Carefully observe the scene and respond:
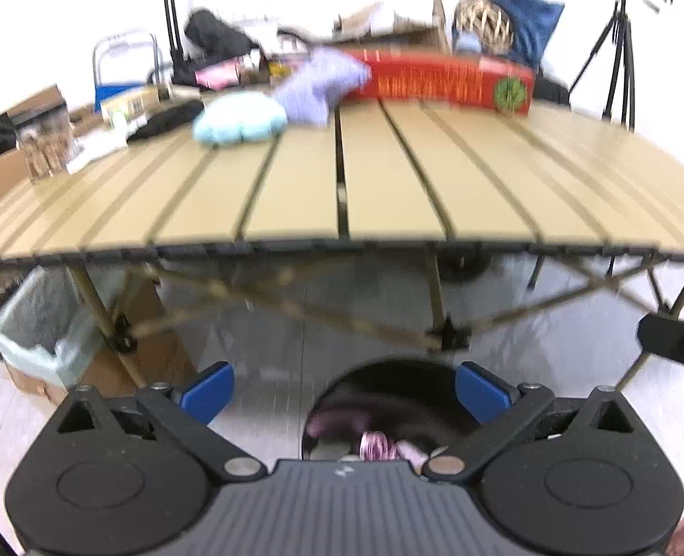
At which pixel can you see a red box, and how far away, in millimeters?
(446, 81), 421 millimeters

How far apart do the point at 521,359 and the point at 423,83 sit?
61.3 cm

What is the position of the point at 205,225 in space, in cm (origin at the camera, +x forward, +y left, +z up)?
(19.9, 8.3, 3.2)

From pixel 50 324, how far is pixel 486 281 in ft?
3.24

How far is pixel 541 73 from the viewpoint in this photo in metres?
0.81

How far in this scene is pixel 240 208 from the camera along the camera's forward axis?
8.45 inches

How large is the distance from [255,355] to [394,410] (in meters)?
0.39

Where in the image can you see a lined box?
[41, 336]

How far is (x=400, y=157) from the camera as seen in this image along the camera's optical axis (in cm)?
27.6

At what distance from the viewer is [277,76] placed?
2.178 ft

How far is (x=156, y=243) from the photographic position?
0.19 metres

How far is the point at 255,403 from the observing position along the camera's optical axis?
0.64 meters

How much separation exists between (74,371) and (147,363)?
164 mm

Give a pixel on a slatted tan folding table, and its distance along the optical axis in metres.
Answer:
(395, 191), 0.227 metres

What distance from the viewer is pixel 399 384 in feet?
1.38

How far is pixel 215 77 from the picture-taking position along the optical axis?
699 mm

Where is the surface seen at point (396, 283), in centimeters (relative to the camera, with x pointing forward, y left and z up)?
(91.2, -14.2, -1.4)

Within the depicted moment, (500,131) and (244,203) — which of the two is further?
(500,131)

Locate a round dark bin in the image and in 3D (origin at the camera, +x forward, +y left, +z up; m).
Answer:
[386,415], at (0.464, -0.062, -0.194)

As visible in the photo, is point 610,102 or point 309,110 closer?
point 309,110

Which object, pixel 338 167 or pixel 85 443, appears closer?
pixel 85 443
